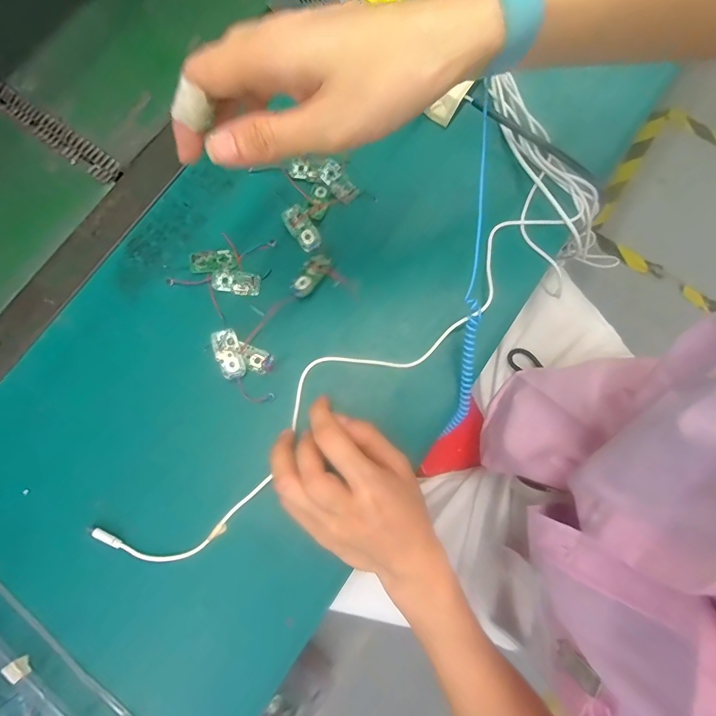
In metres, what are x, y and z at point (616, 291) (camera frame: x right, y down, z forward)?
(0.692, -0.178, 1.130)

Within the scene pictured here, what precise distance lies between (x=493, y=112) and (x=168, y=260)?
0.979 ft

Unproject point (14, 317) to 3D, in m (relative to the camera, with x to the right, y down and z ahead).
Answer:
(-0.276, -0.033, 0.339)

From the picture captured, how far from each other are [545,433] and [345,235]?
279 millimetres

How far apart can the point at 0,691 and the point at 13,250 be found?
1.068 ft

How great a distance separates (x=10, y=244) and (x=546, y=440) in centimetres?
51.5

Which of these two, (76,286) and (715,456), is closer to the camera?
(715,456)

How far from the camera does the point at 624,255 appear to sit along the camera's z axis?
3.726 ft

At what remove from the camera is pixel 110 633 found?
0.30 meters

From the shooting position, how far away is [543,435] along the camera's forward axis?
42.8cm

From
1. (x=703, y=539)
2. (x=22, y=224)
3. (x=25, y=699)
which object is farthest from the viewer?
(x=22, y=224)

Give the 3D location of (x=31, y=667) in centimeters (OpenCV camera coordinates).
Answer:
(-21.5, 20.4, 27.8)

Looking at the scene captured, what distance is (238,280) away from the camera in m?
0.34

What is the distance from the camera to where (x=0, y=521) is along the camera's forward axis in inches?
12.13

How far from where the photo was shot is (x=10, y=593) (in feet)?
0.98

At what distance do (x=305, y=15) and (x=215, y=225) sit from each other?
20.8 centimetres

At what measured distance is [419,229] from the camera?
14.05 inches

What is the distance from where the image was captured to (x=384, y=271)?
1.154 feet

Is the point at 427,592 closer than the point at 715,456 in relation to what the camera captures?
No

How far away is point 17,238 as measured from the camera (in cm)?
35.2

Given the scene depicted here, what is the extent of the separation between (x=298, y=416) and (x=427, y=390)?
0.330 ft

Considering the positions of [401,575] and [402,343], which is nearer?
[401,575]

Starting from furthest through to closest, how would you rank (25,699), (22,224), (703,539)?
(22,224), (25,699), (703,539)
